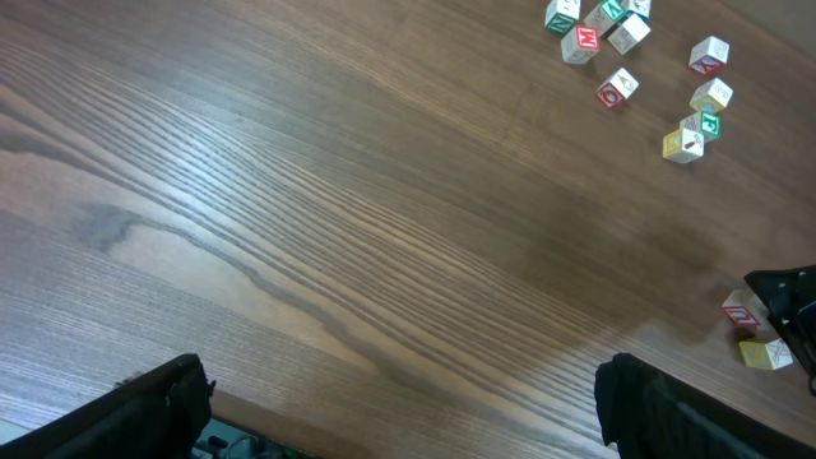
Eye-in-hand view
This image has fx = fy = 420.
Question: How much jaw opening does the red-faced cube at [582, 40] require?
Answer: about 4.3 centimetres

